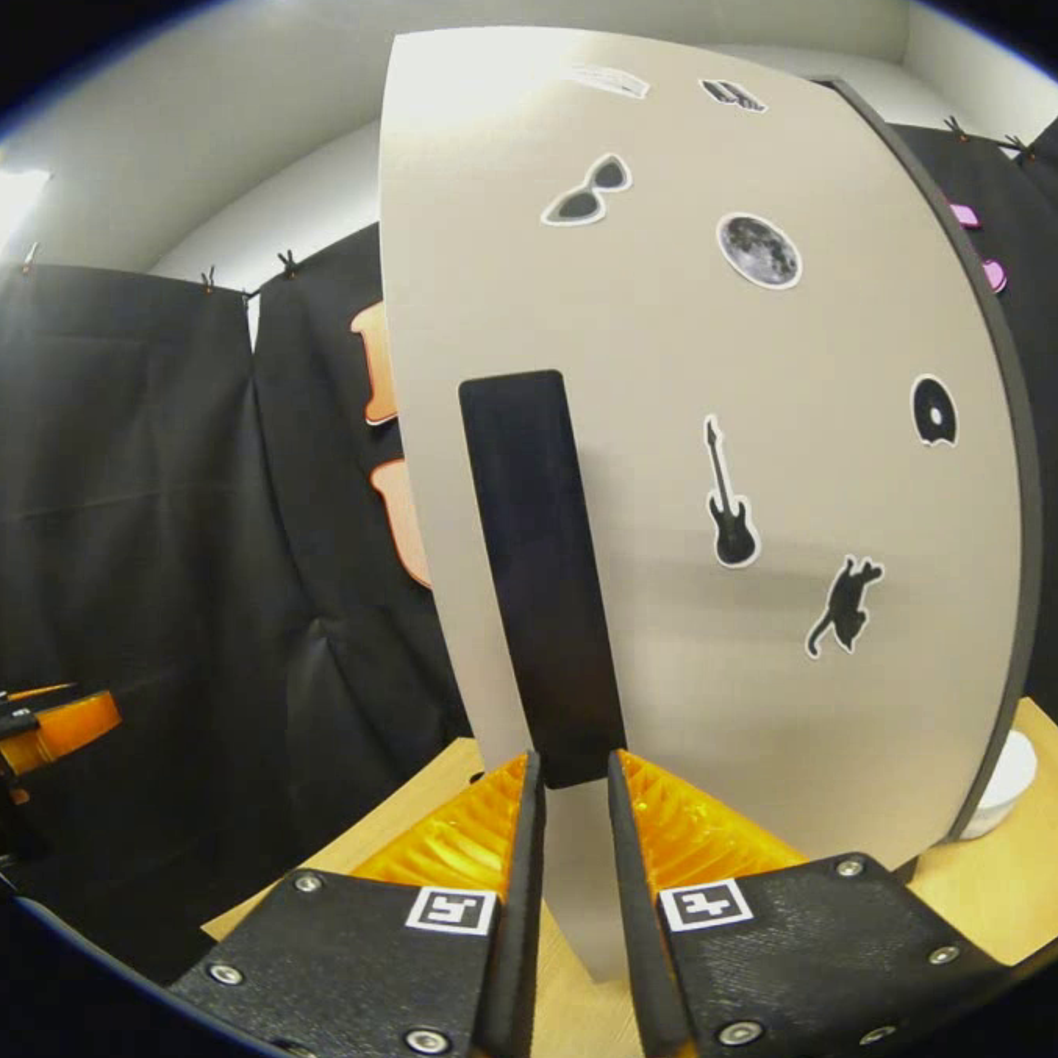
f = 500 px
**How far from the camera would you say the tall black handle is in centimeters?**
12.8

**Ignore everything else; how wide is the tall black handle in centimeters?**
2.6

